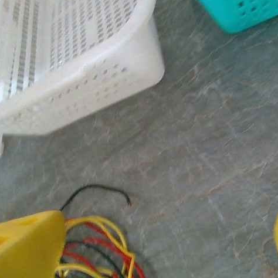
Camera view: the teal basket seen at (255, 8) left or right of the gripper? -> right
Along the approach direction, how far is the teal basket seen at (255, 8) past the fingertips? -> 0.161 metres along the approach axis.
